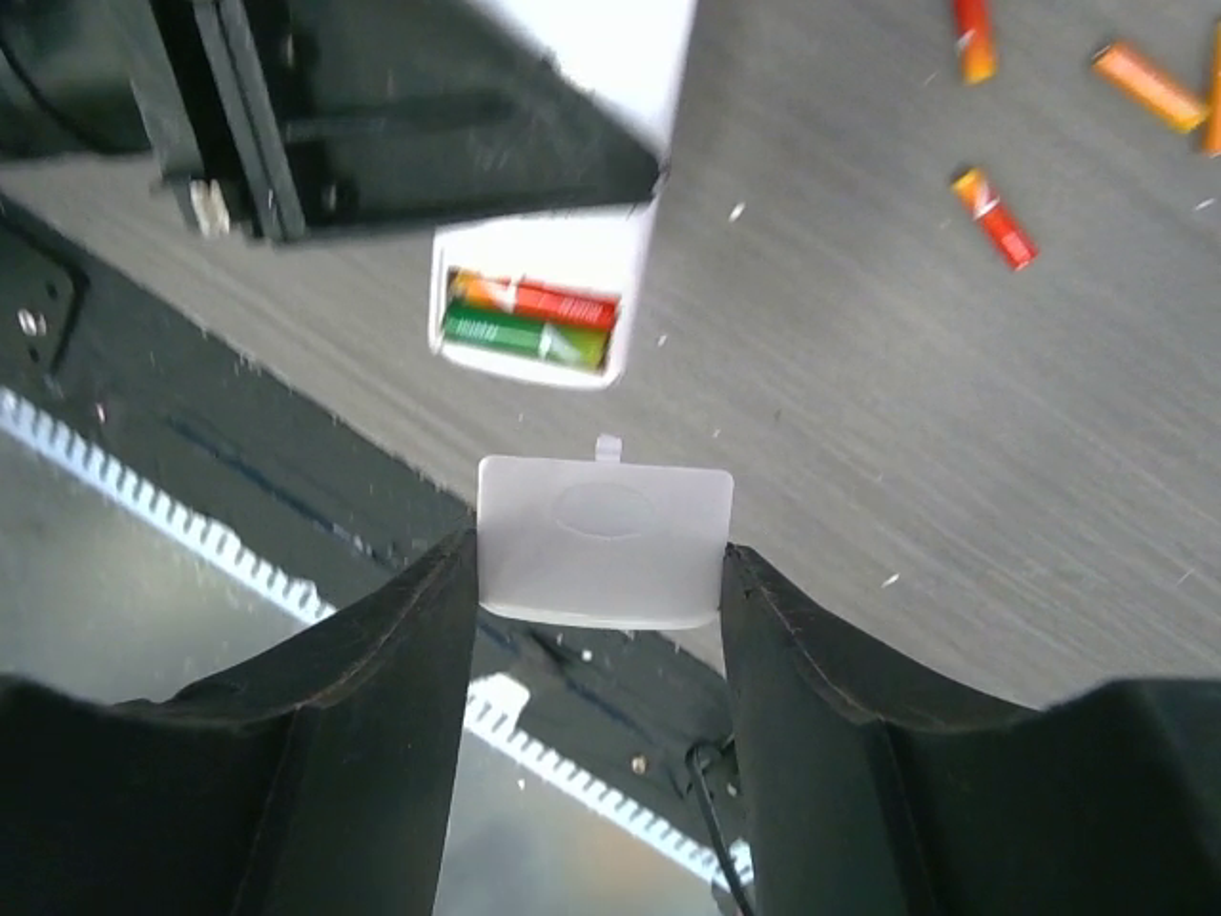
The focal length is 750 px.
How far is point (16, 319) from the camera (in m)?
0.380
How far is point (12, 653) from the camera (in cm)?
48.2
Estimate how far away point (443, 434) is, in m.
0.370
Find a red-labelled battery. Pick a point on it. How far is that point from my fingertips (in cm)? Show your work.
Where the fingertips would meet: pixel (599, 547), depth ≈ 14.9 cm
Red-labelled battery: pixel (973, 189), depth ≈ 27.9 cm
Forward = object depth − fingertip depth = 27.9 − 14.9 = 13.0 cm
Right of the fingertips ≈ 13.9 cm
Down from the fingertips ≈ -11.9 cm
Total distance = √(forward² + right² + down²) = √(13.0² + 13.9² + (-11.9)²) = 22.4 cm
